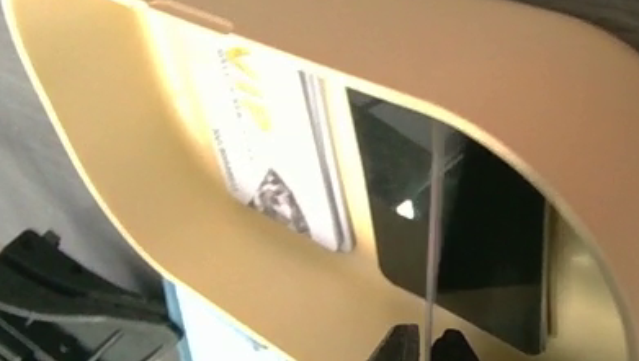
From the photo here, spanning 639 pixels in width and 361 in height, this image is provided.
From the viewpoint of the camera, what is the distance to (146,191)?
0.241 m

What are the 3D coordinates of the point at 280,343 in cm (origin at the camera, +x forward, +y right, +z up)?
(20.0, -1.1, -4.6)

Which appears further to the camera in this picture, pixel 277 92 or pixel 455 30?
pixel 277 92

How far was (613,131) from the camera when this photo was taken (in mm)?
98

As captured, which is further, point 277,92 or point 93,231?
point 93,231

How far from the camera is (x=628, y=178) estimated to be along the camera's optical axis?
9.5 cm

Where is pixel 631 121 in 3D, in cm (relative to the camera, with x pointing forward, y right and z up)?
(10.0, 4.6, 0.9)

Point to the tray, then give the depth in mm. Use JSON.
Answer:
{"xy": [602, 133], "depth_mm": 97}

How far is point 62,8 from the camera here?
20.8 cm

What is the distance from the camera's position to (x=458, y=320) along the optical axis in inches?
7.04

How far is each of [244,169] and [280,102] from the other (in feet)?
0.137

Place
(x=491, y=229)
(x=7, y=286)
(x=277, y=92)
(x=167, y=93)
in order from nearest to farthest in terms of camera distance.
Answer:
(x=491, y=229), (x=277, y=92), (x=167, y=93), (x=7, y=286)

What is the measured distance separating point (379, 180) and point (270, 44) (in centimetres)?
6.7

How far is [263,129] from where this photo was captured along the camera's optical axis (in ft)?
0.690

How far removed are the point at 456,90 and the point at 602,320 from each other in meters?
0.078

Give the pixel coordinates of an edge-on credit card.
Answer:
(433, 234)

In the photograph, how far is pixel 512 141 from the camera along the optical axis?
92 mm

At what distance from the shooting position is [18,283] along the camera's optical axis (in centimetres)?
41.3

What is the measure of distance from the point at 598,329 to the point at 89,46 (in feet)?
0.528
